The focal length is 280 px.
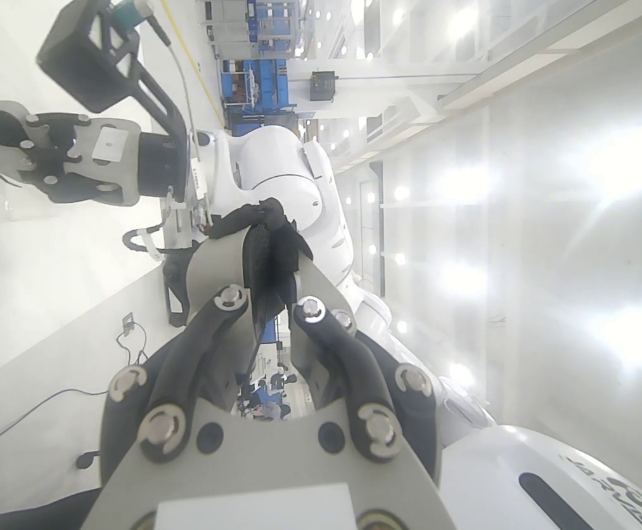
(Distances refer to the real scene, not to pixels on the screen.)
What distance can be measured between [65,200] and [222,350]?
0.703ft

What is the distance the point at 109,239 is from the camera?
40.3 cm

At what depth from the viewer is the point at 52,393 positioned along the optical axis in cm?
104.4

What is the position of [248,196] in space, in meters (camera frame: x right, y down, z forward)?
(-0.068, -0.063, 0.242)

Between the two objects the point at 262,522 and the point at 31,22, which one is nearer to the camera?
the point at 262,522

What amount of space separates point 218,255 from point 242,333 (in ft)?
0.12

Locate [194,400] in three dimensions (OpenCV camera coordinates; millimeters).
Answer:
(-31, 32, 68)

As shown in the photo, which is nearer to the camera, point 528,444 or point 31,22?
point 31,22

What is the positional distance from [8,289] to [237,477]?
13.31 inches

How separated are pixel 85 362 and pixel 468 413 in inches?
61.10

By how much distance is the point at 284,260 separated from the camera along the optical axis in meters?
0.12

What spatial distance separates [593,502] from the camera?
1.108 feet

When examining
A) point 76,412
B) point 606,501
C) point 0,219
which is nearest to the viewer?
point 0,219

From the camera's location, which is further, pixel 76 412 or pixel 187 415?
pixel 76 412

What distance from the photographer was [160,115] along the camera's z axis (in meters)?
0.17

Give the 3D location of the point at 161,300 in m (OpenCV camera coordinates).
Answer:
(-1.277, 0.277, 2.098)

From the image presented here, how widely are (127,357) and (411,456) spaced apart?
2.03 m

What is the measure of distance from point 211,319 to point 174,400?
2.5 cm

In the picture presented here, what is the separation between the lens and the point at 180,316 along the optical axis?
2297 millimetres

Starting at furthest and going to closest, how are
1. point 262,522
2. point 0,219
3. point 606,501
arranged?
point 606,501 → point 0,219 → point 262,522

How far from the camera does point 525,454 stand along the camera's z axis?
0.40 m

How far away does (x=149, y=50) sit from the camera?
1.99 meters

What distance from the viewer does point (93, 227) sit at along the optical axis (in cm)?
36.3
